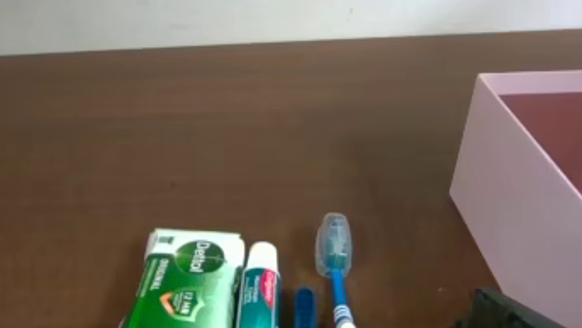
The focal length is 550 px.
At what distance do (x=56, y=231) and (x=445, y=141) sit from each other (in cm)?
30.9

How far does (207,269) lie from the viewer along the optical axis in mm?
300

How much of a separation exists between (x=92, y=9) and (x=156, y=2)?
0.239ft

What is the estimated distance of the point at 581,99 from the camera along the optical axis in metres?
0.369

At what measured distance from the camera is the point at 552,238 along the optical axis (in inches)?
11.44

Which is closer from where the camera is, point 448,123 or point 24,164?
point 24,164

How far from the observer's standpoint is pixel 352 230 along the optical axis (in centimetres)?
37.8

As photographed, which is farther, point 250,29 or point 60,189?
point 250,29

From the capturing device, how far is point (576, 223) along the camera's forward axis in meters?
0.270

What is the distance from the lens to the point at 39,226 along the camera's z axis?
36.3 cm

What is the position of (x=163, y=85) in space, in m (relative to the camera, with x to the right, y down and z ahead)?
(-0.128, -0.078, 0.540)

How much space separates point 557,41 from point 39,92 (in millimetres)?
555

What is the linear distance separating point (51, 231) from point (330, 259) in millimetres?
186

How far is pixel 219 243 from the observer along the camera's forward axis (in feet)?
1.045

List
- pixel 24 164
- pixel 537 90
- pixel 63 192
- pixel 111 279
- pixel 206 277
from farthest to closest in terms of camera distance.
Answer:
pixel 24 164
pixel 63 192
pixel 537 90
pixel 111 279
pixel 206 277

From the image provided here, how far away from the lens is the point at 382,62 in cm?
59.3

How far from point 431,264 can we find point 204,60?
0.341 m

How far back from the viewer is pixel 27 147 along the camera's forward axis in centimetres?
44.2

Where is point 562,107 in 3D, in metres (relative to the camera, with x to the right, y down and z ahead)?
(0.166, -0.036, 0.371)

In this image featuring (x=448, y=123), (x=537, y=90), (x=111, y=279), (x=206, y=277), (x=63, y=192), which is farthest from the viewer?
(x=448, y=123)

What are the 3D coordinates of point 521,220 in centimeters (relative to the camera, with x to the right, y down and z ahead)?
(12.0, 2.9, 31.8)

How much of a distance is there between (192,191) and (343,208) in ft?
0.355

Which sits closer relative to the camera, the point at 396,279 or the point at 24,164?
the point at 396,279
